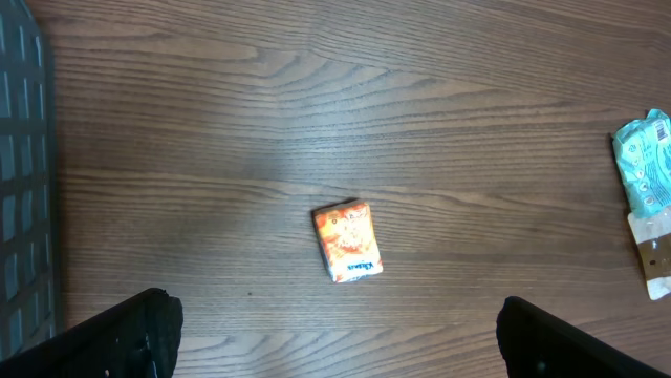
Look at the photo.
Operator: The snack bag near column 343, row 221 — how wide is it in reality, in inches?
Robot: 2.0 inches.
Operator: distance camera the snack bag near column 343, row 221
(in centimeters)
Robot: 32.5 centimeters.
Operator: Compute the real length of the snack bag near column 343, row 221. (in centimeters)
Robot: 7.8 centimeters.
